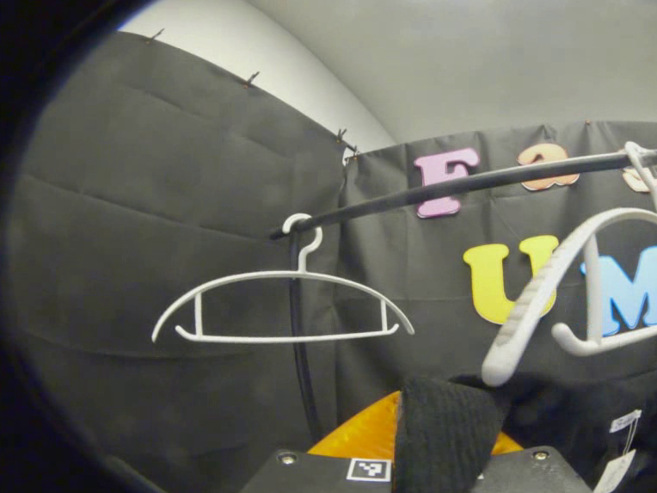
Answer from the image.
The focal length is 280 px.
<question>What's the camera's distance to the spot at pixel (334, 86) (m)? Digits only.</question>
<answer>2.087</answer>
<question>What's the camera's distance to the spot at pixel (256, 298) (m)? Digits only.</question>
<answer>0.908</answer>
<question>What's the camera's distance to the spot at pixel (291, 372) (m)? Digits only.</question>
<answer>0.884</answer>
<question>What's the camera's distance to the spot at pixel (613, 194) (m)? Digits only.</question>
<answer>0.546</answer>
<question>What's the camera's distance to the spot at pixel (353, 100) (m)? Digits only.</question>
<answer>2.327</answer>
<question>What's the camera's distance to the spot at pixel (632, 265) (m)? Digits only.</question>
<answer>0.476</answer>
